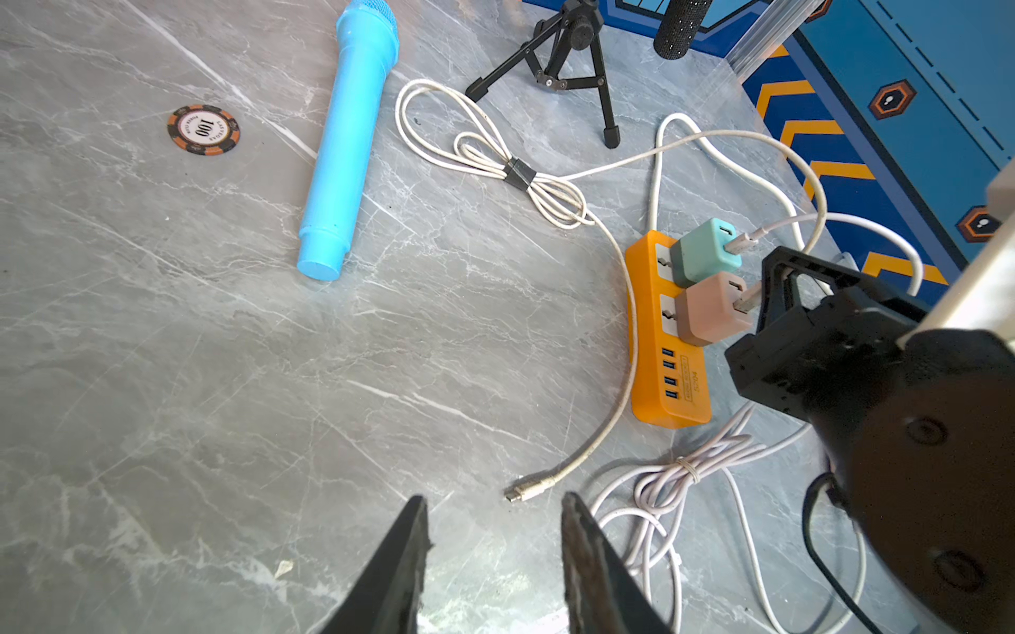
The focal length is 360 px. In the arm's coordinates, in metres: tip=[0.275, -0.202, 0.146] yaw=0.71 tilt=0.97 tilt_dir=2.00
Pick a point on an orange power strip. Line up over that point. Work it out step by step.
Orange power strip: pixel (671, 401)
Where the gripper would land: (412, 502)
Error right in the picture ≈ 0.179 m
Error up in the picture ≈ 0.061 m
Picture right, in the arm's axes = (cos(yaw), sin(yaw)) = (cos(0.71), sin(0.71)) = (0.758, 0.652)
Picture up, in the arm's axes = (-sin(yaw), cos(yaw)) = (-0.652, 0.758)
Move = error right · picture right + error up · picture up = 0.179 · (0.758, 0.652) + 0.061 · (-0.652, 0.758) = (0.096, 0.163) m
New position = tip + move = (0.275, -0.202) + (0.096, 0.163) = (0.371, -0.039) m
Length of the move = √(0.096² + 0.163²) = 0.189 m
Already lined up (within 0.02 m)? 0.189 ≥ 0.02, so no
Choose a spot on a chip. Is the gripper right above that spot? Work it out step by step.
Chip: pixel (202, 126)
Where the gripper would land: (412, 502)
Error right in the picture ≈ -0.163 m
Error up in the picture ≈ 0.217 m
Picture right, in the arm's axes = (cos(yaw), sin(yaw)) = (cos(0.71), sin(0.71)) = (0.758, 0.652)
Picture up, in the arm's axes = (-sin(yaw), cos(yaw)) = (-0.652, 0.758)
Move = error right · picture right + error up · picture up = -0.163 · (0.758, 0.652) + 0.217 · (-0.652, 0.758) = (-0.265, 0.058) m
New position = tip + move = (0.275, -0.202) + (-0.265, 0.058) = (0.010, -0.144) m
Length of the move = √((-0.265)² + 0.058²) = 0.271 m
Lined up (within 0.02 m)? 0.271 ≥ 0.02, so no
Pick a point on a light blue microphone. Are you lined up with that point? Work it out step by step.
Light blue microphone: pixel (368, 29)
Where the gripper would land: (412, 502)
Error right in the picture ≈ -0.072 m
Error up in the picture ≈ 0.309 m
Picture right, in the arm's axes = (cos(yaw), sin(yaw)) = (cos(0.71), sin(0.71)) = (0.758, 0.652)
Picture up, in the arm's axes = (-sin(yaw), cos(yaw)) = (-0.652, 0.758)
Move = error right · picture right + error up · picture up = -0.072 · (0.758, 0.652) + 0.309 · (-0.652, 0.758) = (-0.256, 0.187) m
New position = tip + move = (0.275, -0.202) + (-0.256, 0.187) = (0.019, -0.015) m
Length of the move = √((-0.256)² + 0.187²) = 0.317 m
Lined up (within 0.02 m)? 0.317 ≥ 0.02, so no
